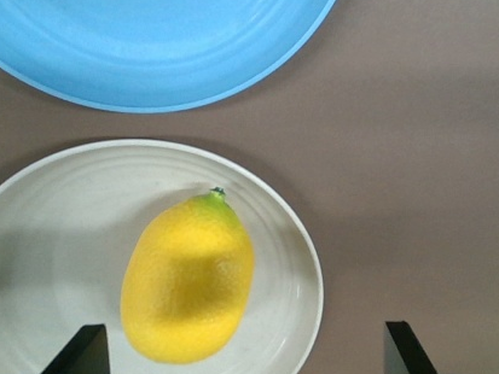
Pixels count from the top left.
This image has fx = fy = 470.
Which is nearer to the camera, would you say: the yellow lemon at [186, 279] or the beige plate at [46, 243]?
the yellow lemon
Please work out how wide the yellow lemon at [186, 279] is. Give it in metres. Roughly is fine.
approximately 0.06 metres
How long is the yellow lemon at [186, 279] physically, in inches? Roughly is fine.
approximately 3 inches
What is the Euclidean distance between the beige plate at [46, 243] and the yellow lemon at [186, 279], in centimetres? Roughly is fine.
approximately 9 centimetres
